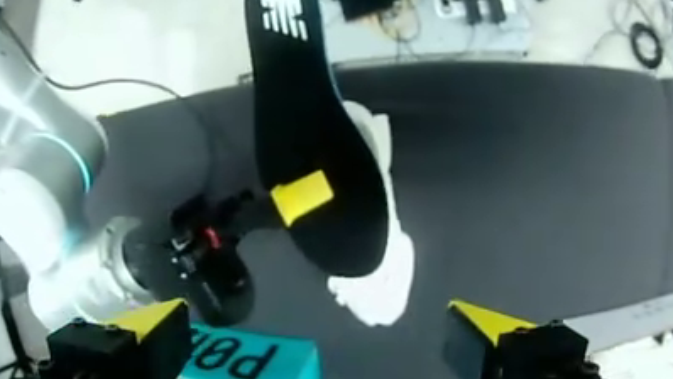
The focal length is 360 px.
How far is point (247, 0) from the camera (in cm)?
25.1
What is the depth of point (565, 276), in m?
0.419
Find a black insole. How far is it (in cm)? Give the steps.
Location: (306, 132)
Edges: (256, 139), (344, 109)
Size in the image = √((344 − 256)² + (139 − 109)²) = 93 px
True size ≈ 6.8 cm
Depth = focal length × true size ÷ size in the image = 360 × 6.8 ÷ 93 = 26.3 cm
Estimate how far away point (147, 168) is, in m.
0.580
